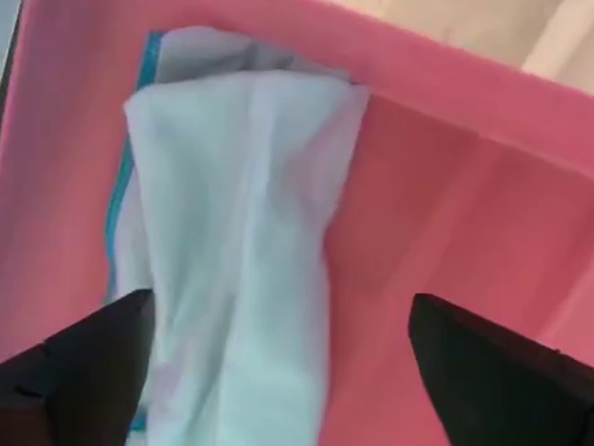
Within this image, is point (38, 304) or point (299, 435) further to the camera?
point (38, 304)

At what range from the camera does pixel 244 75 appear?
139mm

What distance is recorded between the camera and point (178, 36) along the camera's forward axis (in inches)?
6.44

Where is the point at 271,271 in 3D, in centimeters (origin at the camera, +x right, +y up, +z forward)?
(-0.9, -1.6, 14.9)

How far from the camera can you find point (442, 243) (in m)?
0.172

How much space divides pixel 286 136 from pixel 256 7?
2.27 inches

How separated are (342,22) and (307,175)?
0.187 feet

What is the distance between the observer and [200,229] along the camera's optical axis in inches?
6.00

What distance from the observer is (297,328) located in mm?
157

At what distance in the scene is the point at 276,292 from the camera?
15.1 cm

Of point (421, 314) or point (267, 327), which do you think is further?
point (267, 327)

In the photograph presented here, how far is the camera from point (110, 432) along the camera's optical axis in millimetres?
73

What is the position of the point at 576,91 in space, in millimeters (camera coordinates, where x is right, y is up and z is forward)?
(89, 42, 156)

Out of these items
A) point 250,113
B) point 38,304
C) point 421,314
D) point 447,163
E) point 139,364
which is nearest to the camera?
point 139,364

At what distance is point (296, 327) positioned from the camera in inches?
6.16

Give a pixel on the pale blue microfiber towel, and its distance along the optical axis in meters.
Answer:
[242,246], 0.148 meters

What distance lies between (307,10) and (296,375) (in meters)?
0.129

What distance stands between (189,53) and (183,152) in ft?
0.140
